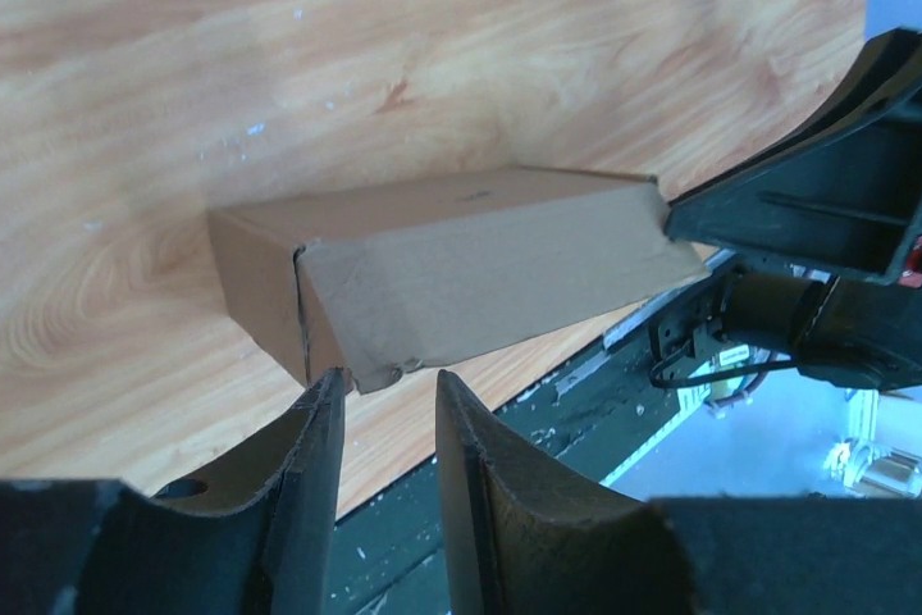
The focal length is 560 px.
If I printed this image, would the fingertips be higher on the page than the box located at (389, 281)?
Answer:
No.
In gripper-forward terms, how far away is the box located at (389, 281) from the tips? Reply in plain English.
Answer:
The box located at (389, 281) lies ahead of the gripper tips, along the gripper axis, by 1.4 inches.
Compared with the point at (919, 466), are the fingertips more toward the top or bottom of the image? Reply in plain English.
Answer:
The fingertips are nearer the top of the image than the point at (919, 466).
